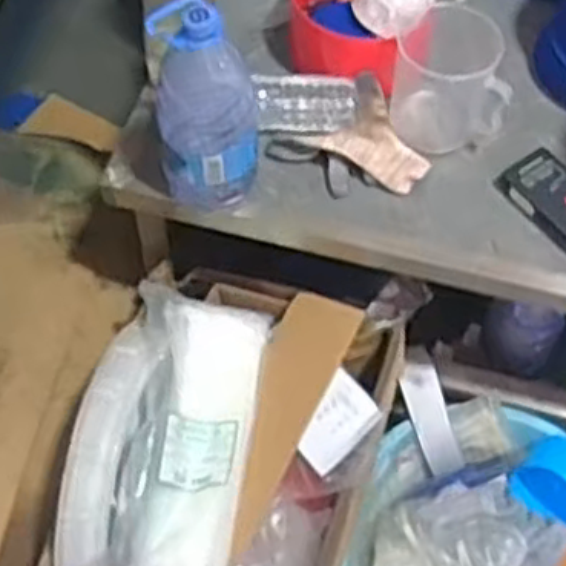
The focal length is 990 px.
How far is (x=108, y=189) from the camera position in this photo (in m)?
1.12

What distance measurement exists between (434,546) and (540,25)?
60.8 cm

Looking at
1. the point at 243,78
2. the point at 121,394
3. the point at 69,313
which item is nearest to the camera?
the point at 243,78

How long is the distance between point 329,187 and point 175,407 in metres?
0.29

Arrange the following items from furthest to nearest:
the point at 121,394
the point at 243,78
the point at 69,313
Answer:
the point at 69,313, the point at 121,394, the point at 243,78

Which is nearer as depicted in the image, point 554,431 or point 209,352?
point 209,352

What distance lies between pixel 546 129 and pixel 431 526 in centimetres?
47.4

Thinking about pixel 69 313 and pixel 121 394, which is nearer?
pixel 121 394

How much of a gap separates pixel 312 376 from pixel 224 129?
1.079 feet

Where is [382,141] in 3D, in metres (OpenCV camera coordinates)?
(0.109, -0.154, 1.072)

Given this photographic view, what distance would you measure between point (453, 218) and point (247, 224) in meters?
0.23

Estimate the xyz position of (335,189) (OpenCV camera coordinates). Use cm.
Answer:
(5.7, -10.2, 107.7)

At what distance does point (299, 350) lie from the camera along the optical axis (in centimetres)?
117.1

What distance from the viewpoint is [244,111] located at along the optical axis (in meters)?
0.97

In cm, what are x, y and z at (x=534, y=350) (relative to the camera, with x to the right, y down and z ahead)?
(32.9, 8.8, 131.0)

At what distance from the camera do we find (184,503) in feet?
3.42

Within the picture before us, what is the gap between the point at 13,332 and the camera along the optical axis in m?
1.24

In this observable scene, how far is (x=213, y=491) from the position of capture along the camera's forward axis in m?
1.05

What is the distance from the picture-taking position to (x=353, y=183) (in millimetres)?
1071

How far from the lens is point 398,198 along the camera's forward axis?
1.07 m

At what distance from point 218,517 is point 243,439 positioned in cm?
8.7

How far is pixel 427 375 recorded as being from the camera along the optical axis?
1.27m

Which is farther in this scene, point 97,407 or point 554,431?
point 554,431
